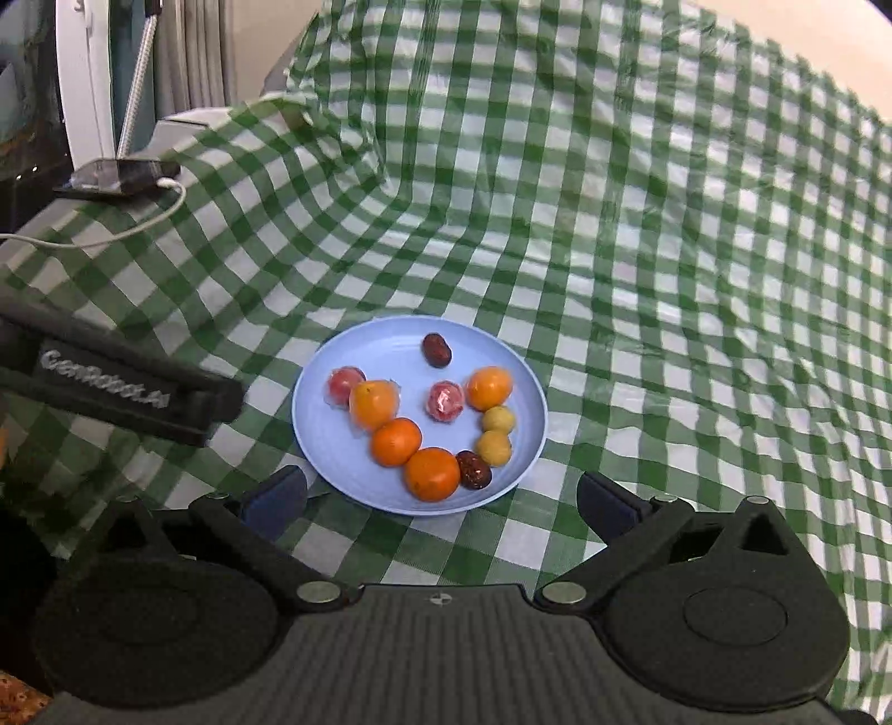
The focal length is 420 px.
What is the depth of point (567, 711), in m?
0.033
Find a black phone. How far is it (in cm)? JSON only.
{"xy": [134, 177], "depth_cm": 28.3}
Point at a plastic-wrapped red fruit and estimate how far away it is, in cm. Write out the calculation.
Position in the image: (444, 406)
Edge pixels: (441, 422), (450, 381)
Apparent size = sqrt((450 - 441)**2 + (422 - 381)**2) = 42 px
Actual size ~ 3.3 cm
Distance from the camera = focal length * actual size / apparent size = 420 * 3.3 / 42 = 33.0 cm
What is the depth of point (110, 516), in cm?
6.6
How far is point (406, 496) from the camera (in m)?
0.286
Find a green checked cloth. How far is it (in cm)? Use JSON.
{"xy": [642, 194], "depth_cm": 50.3}
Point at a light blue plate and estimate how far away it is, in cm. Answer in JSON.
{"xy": [385, 348], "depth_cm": 38.0}
